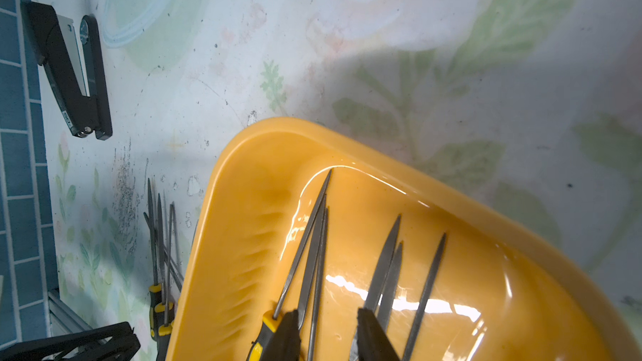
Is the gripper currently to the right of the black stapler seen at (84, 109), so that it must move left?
Yes.
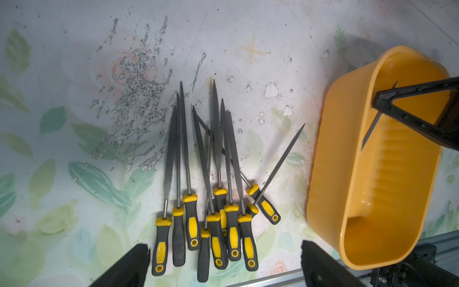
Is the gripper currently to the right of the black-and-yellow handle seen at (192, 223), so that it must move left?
Yes.
